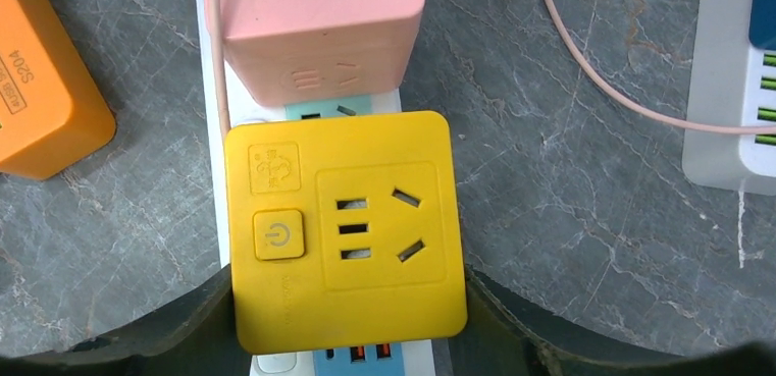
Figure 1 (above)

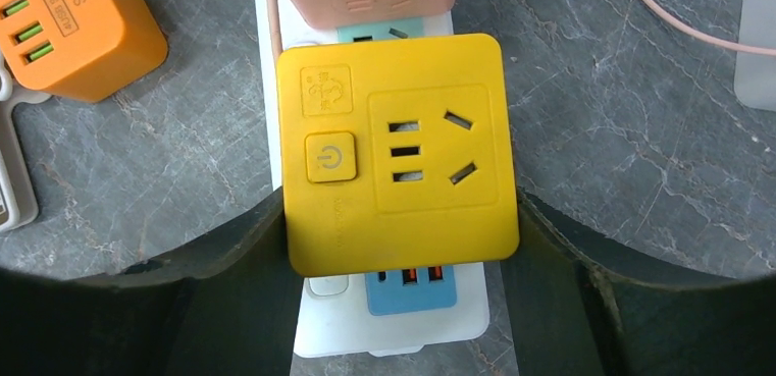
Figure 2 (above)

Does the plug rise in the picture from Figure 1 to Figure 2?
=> Yes
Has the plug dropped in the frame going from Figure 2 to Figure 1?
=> Yes
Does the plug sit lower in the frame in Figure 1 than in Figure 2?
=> Yes
